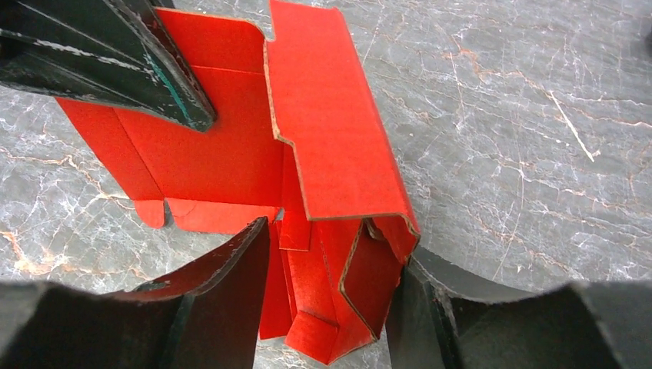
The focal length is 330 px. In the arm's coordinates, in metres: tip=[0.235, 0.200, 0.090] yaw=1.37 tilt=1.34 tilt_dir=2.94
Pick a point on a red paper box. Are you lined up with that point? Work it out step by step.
Red paper box: at (234, 161)
Spot straight below the gripper: (320, 222)
Gap right in the picture ~ -0.049 m
Gap up in the picture ~ 0.042 m
Picture right, in the arm's axes = (cos(yaw), sin(yaw)) = (cos(1.37), sin(1.37)) = (0.199, 0.980)
Picture up, in the arm's axes = (-sin(yaw), cos(yaw)) = (-0.980, 0.199)
Move = gap right * picture right + gap up * picture up = -0.049 * (0.199, 0.980) + 0.042 * (-0.980, 0.199) = (-0.051, -0.040) m
New position = tip + move = (0.235, 0.200) + (-0.051, -0.040) = (0.184, 0.160) m
Length of the move = sqrt((-0.051)**2 + (-0.040)**2) = 0.065 m
Lined up (within 0.02 m)? 0.065 >= 0.02, so no
